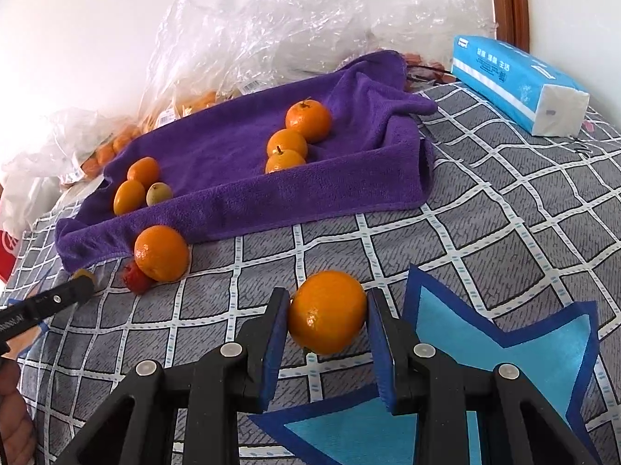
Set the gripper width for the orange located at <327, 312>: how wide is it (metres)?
Somewhere near 0.029 metres.

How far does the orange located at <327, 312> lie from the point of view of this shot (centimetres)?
The orange located at <327, 312> sits about 9.9 centimetres away.

